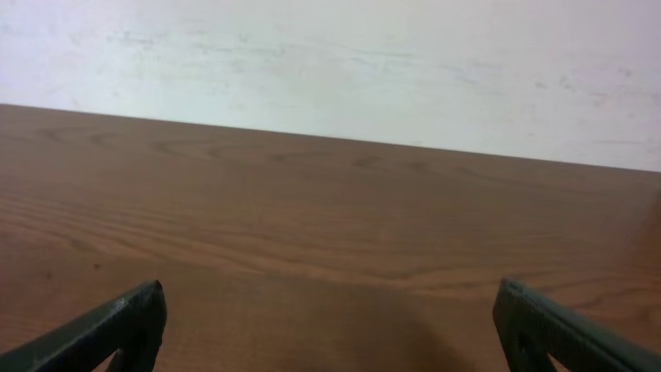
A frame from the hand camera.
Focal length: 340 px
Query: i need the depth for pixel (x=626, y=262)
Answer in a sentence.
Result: Pixel (x=626, y=262) has a depth from the camera of 0.372 m.
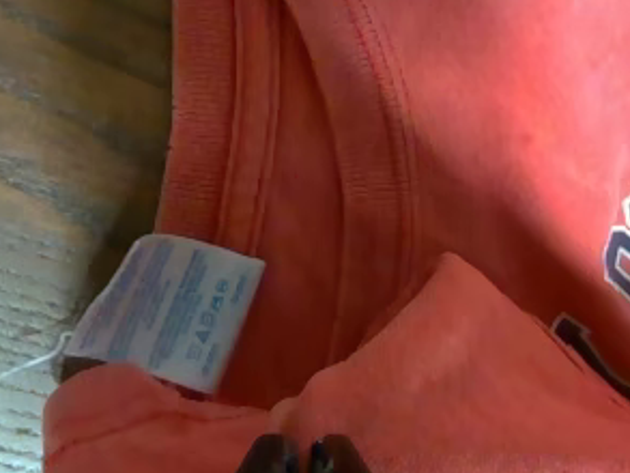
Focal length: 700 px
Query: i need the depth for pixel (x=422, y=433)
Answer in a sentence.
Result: Pixel (x=422, y=433) has a depth from the camera of 0.147 m.
